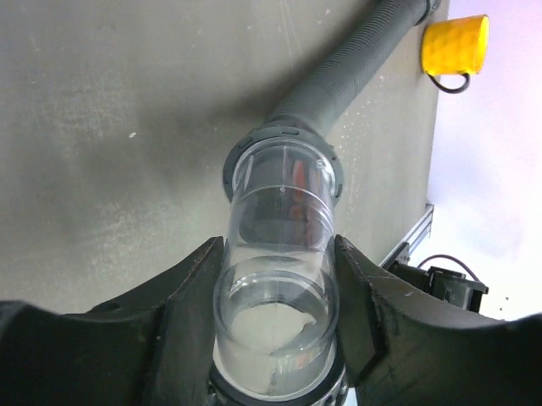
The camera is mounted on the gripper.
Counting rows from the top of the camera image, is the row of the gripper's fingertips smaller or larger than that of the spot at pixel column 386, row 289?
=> Smaller
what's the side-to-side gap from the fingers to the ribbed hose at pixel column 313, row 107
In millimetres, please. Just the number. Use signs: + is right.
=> 26
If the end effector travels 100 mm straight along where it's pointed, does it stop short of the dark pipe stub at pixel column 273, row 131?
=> No
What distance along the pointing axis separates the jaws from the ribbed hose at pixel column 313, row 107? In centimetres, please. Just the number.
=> 12.7
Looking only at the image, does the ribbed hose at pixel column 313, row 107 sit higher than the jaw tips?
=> Yes
